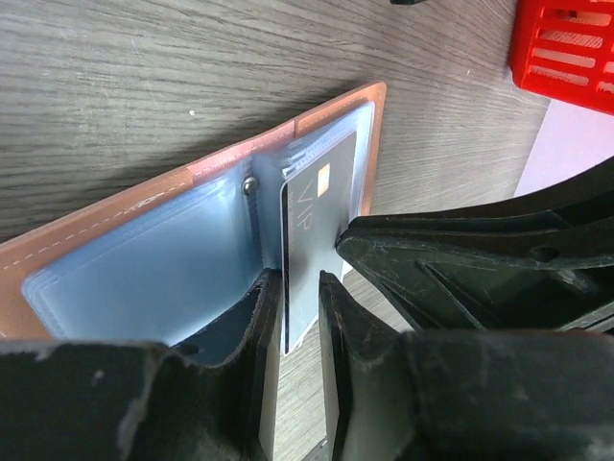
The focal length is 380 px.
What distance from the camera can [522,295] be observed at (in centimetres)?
14.6

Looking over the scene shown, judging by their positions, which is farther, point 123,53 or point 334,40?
point 334,40

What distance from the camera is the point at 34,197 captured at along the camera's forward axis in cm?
8.5

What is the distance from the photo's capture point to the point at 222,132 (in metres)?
0.118

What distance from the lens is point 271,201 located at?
126 mm

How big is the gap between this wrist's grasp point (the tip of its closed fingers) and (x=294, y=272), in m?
0.004

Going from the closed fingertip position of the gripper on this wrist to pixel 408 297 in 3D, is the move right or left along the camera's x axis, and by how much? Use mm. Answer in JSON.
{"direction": "right", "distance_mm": 48}

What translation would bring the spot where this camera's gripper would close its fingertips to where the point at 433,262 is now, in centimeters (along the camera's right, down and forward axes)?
(5.5, -0.6, 0.5)

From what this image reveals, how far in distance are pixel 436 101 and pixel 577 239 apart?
133 mm

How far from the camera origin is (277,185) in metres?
0.121

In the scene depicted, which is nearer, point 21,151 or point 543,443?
point 543,443

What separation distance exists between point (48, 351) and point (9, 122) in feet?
0.217

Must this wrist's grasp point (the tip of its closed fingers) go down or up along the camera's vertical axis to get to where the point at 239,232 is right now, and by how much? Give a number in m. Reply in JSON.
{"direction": "up", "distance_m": 0.018}

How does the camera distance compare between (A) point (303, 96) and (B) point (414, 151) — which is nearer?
(A) point (303, 96)

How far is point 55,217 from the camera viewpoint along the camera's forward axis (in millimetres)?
90

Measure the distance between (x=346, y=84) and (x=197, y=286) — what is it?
10.2 centimetres

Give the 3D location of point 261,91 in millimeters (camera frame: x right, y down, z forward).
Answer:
(-15, -46, 124)

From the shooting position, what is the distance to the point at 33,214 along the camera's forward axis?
0.086 metres

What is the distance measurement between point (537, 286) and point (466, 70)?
6.75 inches

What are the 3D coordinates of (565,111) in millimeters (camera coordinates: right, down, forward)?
(370, -173, 535)

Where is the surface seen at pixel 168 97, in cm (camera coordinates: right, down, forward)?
(-3.7, -3.6, 10.0)

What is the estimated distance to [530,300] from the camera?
0.146m

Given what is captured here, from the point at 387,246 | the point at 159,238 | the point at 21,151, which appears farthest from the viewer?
the point at 387,246

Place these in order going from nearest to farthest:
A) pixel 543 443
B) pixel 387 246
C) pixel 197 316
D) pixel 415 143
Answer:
pixel 543 443 < pixel 197 316 < pixel 387 246 < pixel 415 143

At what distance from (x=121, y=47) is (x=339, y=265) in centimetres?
13.2

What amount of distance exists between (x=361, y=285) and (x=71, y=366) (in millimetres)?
224

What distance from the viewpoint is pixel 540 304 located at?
0.143 m
